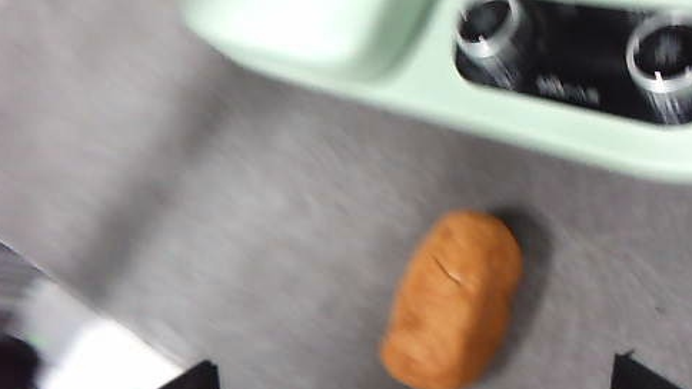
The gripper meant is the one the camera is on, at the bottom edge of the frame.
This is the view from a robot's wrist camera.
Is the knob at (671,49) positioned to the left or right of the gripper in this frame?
right
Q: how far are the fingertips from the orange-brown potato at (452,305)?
approximately 180 millimetres
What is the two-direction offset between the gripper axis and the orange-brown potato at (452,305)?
right 17 millimetres, down 72 millimetres
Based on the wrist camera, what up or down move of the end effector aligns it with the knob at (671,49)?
up 45 millimetres
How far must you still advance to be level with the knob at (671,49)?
approximately 157 millimetres
